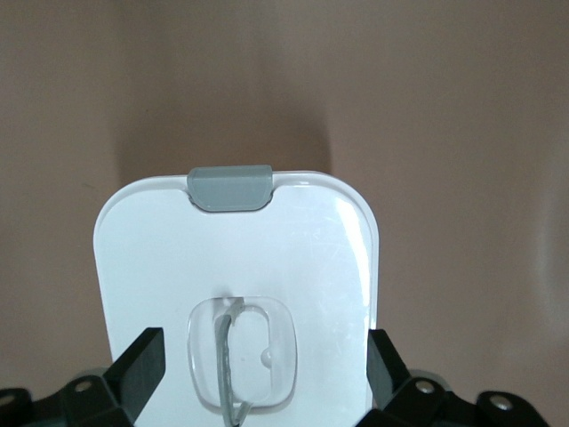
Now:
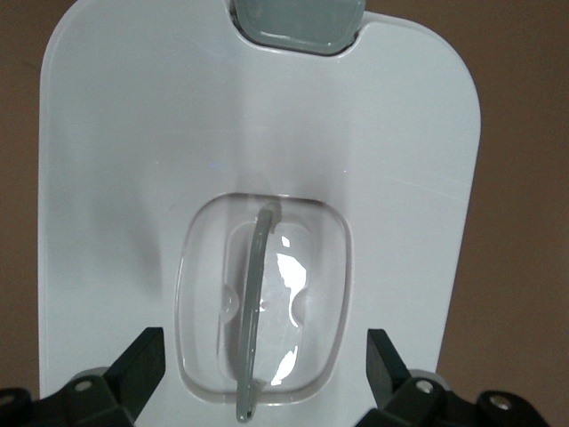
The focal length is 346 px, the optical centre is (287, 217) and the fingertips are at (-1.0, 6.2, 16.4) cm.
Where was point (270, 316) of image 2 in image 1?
[248, 364]
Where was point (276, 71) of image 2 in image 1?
[225, 225]
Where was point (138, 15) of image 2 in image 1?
[139, 212]
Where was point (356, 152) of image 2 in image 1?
[285, 265]
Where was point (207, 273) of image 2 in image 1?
[205, 342]
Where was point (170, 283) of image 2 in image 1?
[183, 349]
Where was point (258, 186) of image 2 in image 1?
[227, 292]
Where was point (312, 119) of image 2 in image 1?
[253, 249]
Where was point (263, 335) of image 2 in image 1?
[246, 376]
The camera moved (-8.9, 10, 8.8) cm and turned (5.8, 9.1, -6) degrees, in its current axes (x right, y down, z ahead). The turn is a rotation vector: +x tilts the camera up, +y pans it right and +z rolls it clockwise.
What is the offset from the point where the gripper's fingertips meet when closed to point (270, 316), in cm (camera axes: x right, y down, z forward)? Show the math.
In image 1: (248, 364)
Lens distortion: small
Without the rotation = (248, 364) rotated by (-5.8, -9.1, 6) degrees = (169, 405)
Parallax in x = 169 - 270 = -101 px
Pixels from centre = 169 - 287 = -118 px
Depth = (focal length * move right - pixels from centre * move ahead) / parallax = (346 * (-8.9) - (-118) * 8.8) / (-101) = (-3079.4 - (-1038.4)) / (-101) = -2041 / (-101) = 20.2 cm
Right of the camera = (x - centre x) * depth / focal length = (270 - 287) * 20.2 / 346 = -1.0 cm
Down from the camera = (y - centre y) * depth / focal length = (316 - 217) * 20.2 / 346 = 5.8 cm
Offset = (right, down, depth) - fingertips = (-1.0, 5.8, 20.2) - (-1.0, 6.2, 16.4) = (0.0, -0.4, 3.8) cm
Between the fingers? no
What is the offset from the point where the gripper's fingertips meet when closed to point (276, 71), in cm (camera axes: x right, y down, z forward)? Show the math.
In image 1: (225, 225)
Lens distortion: small
Without the rotation = (225, 225) rotated by (-5.8, -9.1, 6) degrees = (163, 252)
Parallax in y = 252 - 71 = 181 px
Pixels from centre = 252 - 217 = 35 px
Depth = (focal length * move down - pixels from centre * move ahead) / parallax = (346 * 10 - 35 * 8.8) / 181 = (3460 - 308) / 181 = 3152 / 181 = 17.4 cm
Right of the camera = (x - centre x) * depth / focal length = (276 - 287) * 17.4 / 346 = -0.6 cm
Down from the camera = (y - centre y) * depth / focal length = (71 - 217) * 17.4 / 346 = -7.3 cm
Offset = (right, down, depth) - fingertips = (-0.6, -7.3, 17.4) - (-1.0, 6.2, 16.4) = (0.4, -13.5, 1.0) cm
Between the fingers? no
